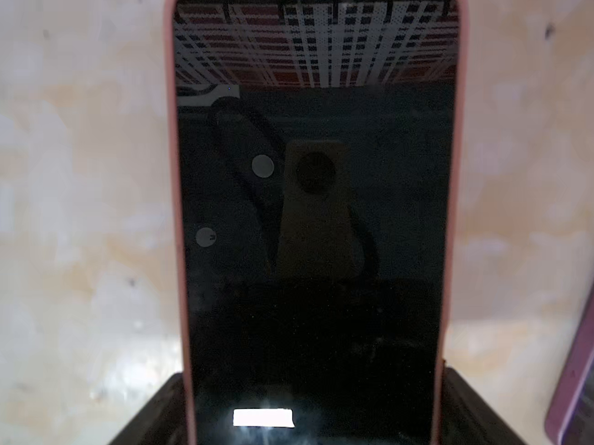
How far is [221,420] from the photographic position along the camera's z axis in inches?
3.50

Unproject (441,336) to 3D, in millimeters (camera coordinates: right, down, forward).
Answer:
(41, 30, 85)

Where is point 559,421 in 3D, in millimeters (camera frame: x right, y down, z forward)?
(103, 73, 115)

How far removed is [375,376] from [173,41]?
9.8 cm

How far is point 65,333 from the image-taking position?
115mm

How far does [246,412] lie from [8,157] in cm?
10.6

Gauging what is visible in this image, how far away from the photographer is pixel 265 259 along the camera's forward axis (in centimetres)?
8.3

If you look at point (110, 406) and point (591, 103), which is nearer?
point (591, 103)

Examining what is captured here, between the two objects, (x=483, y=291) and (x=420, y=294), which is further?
(x=483, y=291)

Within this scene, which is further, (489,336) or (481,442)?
(489,336)

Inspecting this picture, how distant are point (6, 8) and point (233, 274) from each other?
0.329 feet

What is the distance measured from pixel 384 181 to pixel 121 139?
8.4 centimetres

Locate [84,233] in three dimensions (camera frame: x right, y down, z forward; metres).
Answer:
(-0.071, 0.003, 0.108)

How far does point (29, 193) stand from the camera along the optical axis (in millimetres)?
106

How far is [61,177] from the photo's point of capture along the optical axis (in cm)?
10.5

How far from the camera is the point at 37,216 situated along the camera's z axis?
0.352 feet

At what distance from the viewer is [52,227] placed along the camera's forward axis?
10.8cm

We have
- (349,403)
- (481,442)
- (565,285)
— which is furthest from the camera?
(565,285)

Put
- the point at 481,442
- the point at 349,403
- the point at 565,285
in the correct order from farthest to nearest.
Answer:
the point at 565,285 > the point at 349,403 > the point at 481,442

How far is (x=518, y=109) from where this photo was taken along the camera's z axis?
9.9 centimetres

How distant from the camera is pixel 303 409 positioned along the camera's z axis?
88 mm

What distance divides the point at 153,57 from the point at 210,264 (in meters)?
0.063

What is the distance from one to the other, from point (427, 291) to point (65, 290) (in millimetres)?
121
